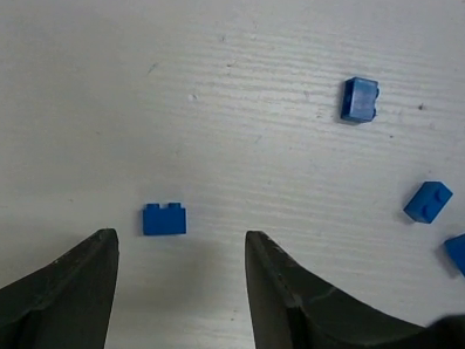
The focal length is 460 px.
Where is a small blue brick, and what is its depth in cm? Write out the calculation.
Location: (425, 206)
Edges: (414, 219), (442, 184)
Span in the image = sqrt((442 - 414)^2 + (219 - 184)^2) = 45 px
True span: about 1.7 cm
Distance = focal length * true span / span in the image = 460 * 1.7 / 45 = 17.4 cm
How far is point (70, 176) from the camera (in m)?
0.168
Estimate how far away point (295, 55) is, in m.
0.178
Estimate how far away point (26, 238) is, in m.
0.167
